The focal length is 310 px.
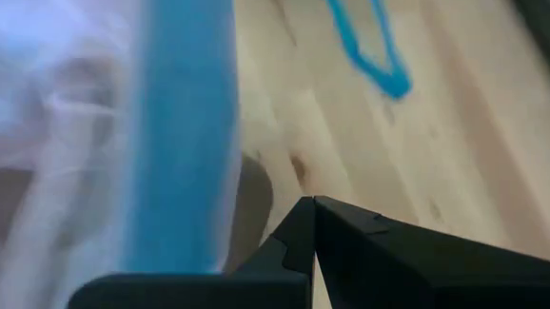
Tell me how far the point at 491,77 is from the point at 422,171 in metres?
0.098

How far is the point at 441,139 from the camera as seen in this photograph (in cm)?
26.3

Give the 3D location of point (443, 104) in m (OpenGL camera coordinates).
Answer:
(0.148, 0.044, -0.265)

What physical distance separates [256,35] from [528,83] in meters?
0.251

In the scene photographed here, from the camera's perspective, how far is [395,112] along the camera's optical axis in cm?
27.7

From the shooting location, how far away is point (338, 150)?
0.288 m

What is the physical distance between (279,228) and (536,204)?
26.3 centimetres

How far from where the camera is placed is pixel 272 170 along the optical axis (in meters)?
0.306

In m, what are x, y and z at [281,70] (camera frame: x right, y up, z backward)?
(0.006, 0.085, -0.312)

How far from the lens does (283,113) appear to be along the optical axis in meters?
0.307

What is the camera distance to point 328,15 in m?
0.303

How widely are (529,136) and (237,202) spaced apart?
10.38 inches

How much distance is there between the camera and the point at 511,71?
0.252 m

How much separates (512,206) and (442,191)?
0.053 m

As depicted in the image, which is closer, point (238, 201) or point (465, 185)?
point (465, 185)

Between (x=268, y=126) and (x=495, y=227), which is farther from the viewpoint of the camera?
(x=268, y=126)

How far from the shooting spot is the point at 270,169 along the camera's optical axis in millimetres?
306

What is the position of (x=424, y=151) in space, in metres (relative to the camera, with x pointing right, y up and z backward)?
(0.132, 0.002, -0.266)

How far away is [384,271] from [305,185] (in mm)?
235

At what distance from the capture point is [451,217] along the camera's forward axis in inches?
10.08

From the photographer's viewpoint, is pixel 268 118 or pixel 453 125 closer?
pixel 453 125
